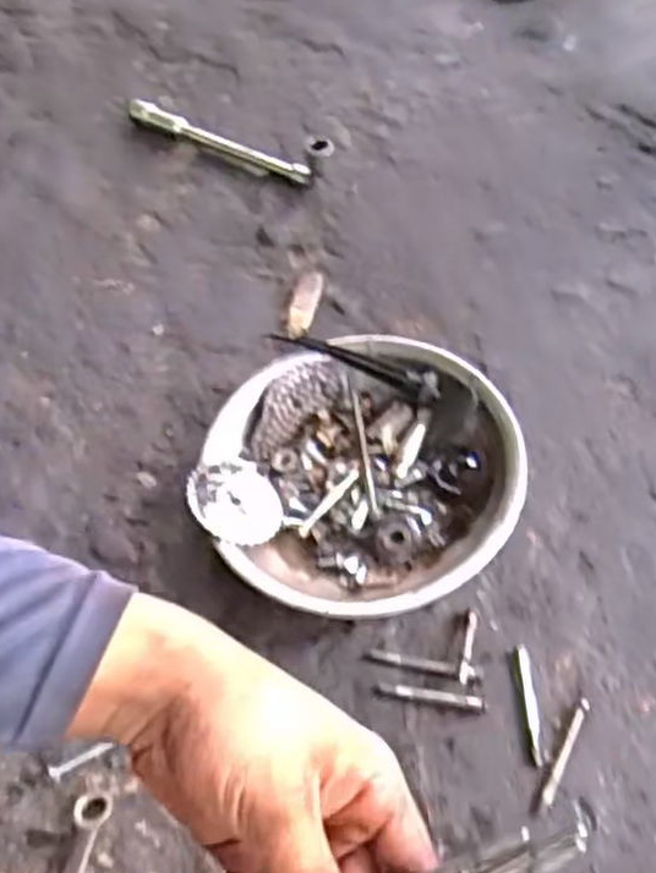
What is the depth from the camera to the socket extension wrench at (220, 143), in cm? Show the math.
Edge pixels: (128, 107), (313, 181)
Real size parallel to the image plane ≈ 18.7 cm
Apparent size = √((313 - 128)² + (181 - 107)²) = 199 px
Focal length ≈ 860 px
Depth = focal length × real size / apparent size = 860 × 18.7 / 199 = 80.8 cm
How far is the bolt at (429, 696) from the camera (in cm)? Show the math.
Edge pixels: (373, 688), (486, 706)
Real size parallel to the image plane ≈ 6.8 cm
Apparent size = √((486 - 373)² + (706 - 688)²) = 114 px
Depth = focal length × real size / apparent size = 860 × 6.8 / 114 = 51.3 cm
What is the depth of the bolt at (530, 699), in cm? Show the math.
Edge pixels: (520, 645), (540, 767)
Real size parallel to the image plane ≈ 7.3 cm
Apparent size = √((540 - 520)² + (767 - 645)²) = 124 px
Depth = focal length × real size / apparent size = 860 × 7.3 / 124 = 50.6 cm
